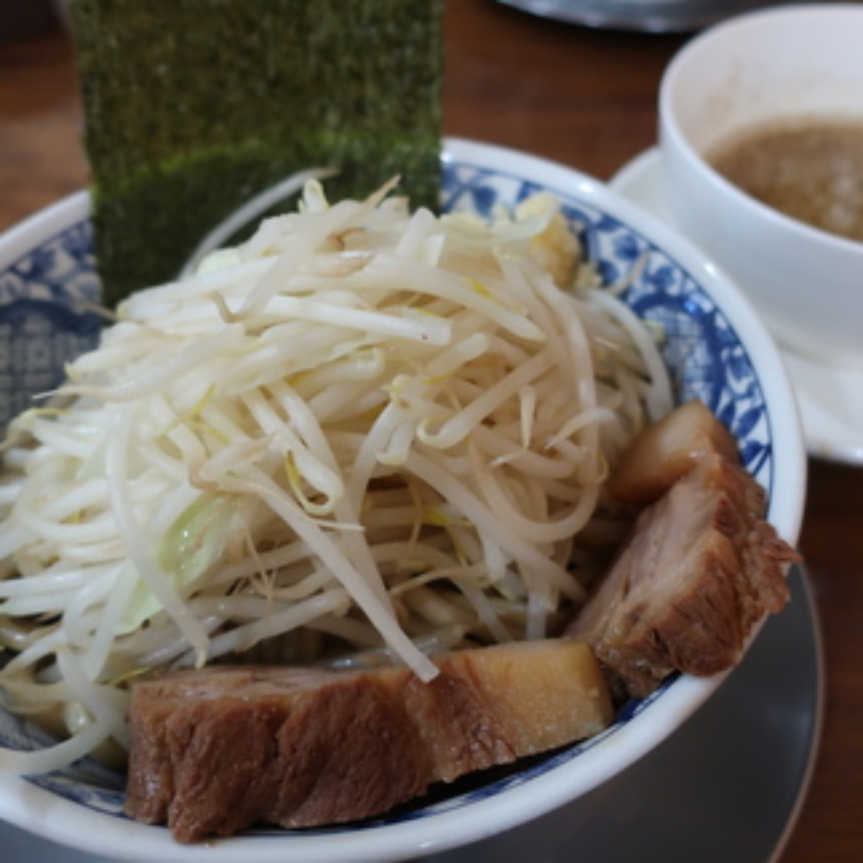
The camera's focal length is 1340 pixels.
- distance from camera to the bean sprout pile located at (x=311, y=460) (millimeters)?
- 264 millimeters
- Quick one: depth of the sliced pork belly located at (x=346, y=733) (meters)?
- 0.24 meters
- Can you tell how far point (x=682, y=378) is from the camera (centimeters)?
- 31 centimeters
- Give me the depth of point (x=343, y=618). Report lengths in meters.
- 0.28 meters
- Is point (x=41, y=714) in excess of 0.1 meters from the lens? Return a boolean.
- true
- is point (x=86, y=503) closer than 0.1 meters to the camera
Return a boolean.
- false
